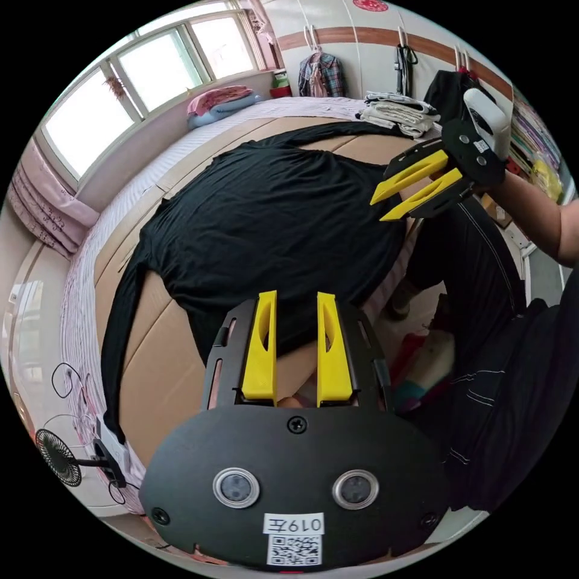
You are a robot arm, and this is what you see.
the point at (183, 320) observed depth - 30.6cm
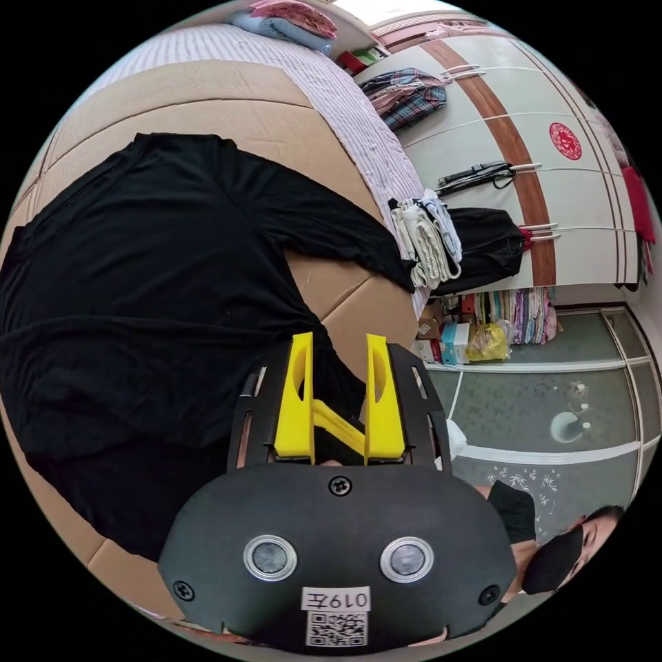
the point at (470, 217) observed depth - 138.9cm
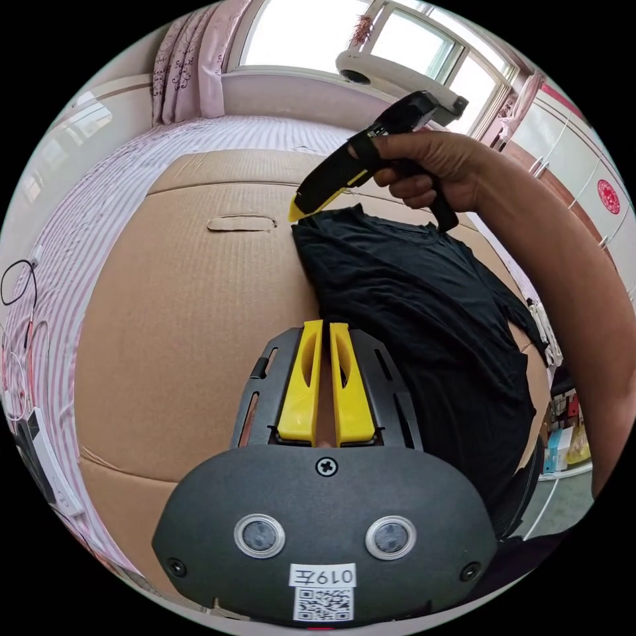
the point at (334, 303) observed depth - 27.8cm
